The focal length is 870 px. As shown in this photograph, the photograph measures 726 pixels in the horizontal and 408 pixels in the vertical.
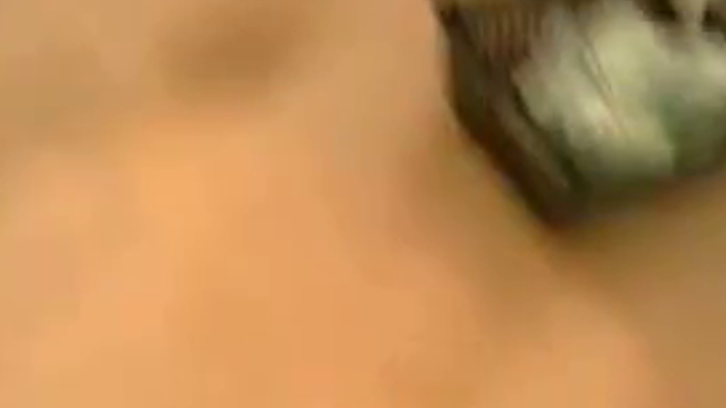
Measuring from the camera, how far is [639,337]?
0.319m

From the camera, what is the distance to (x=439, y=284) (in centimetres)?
32.5

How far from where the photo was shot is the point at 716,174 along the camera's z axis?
381 mm

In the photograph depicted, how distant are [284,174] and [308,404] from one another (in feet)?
0.337

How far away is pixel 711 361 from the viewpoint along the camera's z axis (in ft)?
1.032

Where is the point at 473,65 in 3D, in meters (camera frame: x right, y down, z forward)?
(0.044, -0.054, 0.347)

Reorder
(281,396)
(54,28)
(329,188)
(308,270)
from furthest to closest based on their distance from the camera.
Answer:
(54,28), (329,188), (308,270), (281,396)

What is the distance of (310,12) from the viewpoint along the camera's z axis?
0.421 metres

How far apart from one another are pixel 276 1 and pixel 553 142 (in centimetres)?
16.2

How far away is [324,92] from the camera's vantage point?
0.387 meters

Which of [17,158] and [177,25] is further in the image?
[177,25]

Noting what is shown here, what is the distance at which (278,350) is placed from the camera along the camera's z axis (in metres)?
0.299

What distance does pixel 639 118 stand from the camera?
1.108 ft

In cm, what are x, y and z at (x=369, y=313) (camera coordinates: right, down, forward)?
(0.3, 4.0, 31.3)

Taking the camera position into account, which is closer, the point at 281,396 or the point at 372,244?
the point at 281,396

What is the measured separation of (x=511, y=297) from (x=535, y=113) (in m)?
0.072

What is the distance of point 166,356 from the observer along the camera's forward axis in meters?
0.293

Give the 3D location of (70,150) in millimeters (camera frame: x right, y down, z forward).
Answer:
(-111, -19, 348)

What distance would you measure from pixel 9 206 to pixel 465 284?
0.168m

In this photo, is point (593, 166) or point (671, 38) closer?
point (593, 166)

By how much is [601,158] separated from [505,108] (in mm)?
42

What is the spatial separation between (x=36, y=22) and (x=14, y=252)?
0.405 ft

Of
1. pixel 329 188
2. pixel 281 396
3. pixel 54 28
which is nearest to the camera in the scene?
pixel 281 396
